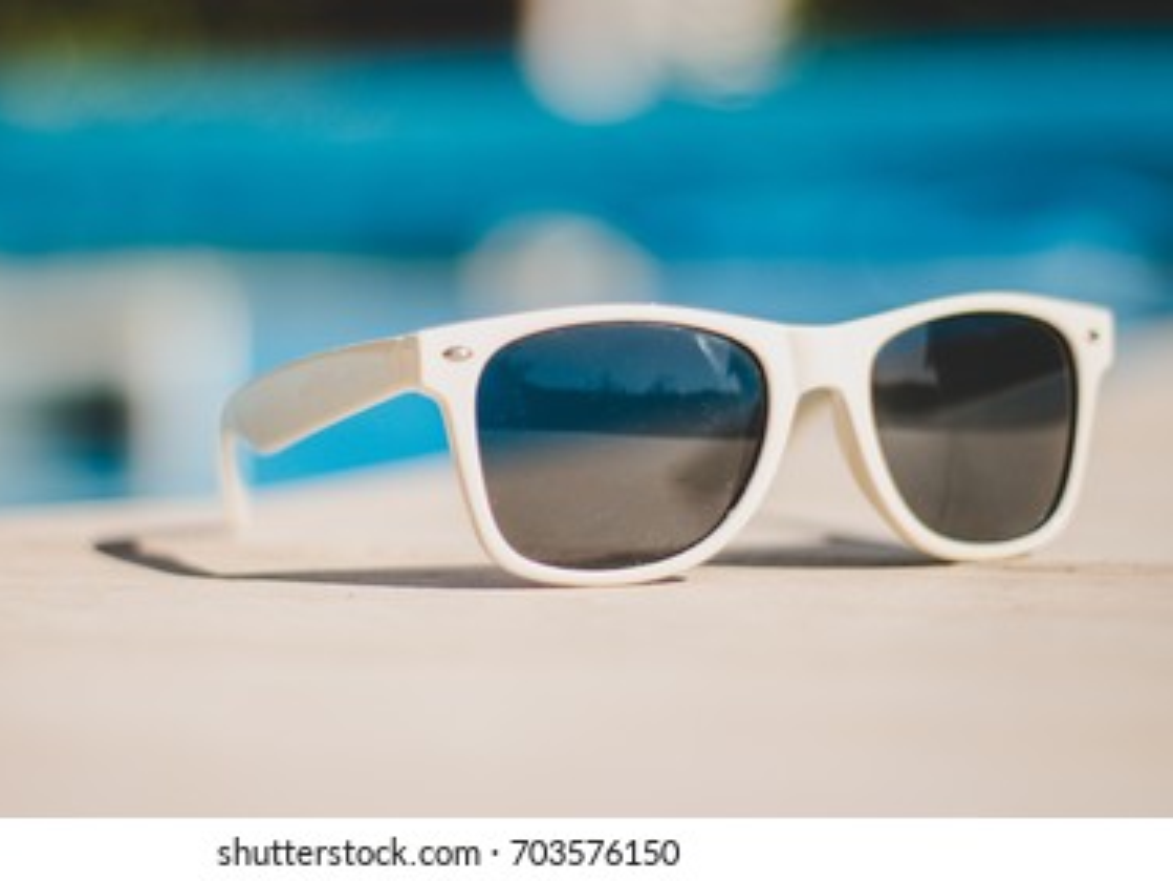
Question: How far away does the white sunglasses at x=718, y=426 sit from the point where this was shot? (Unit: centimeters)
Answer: approx. 48.3 cm

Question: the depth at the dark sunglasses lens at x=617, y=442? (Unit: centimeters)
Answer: approx. 47.3 cm

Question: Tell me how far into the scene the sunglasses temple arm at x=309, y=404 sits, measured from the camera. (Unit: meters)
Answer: approx. 0.491 m

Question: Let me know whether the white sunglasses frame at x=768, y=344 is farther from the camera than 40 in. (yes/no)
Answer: no

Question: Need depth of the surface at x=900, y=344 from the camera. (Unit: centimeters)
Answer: approx. 49.9 cm

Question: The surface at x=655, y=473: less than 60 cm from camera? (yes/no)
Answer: yes

